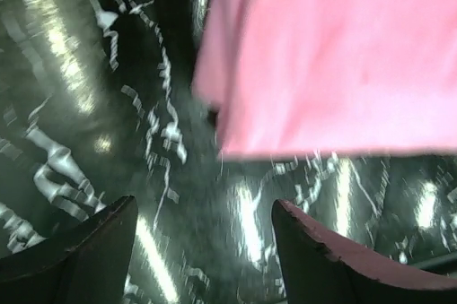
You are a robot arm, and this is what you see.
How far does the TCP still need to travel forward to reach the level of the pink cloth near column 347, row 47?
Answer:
The remaining forward travel before the fingers are even with the pink cloth is 0.074 metres.
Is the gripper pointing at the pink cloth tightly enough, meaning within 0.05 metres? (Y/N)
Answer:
N.
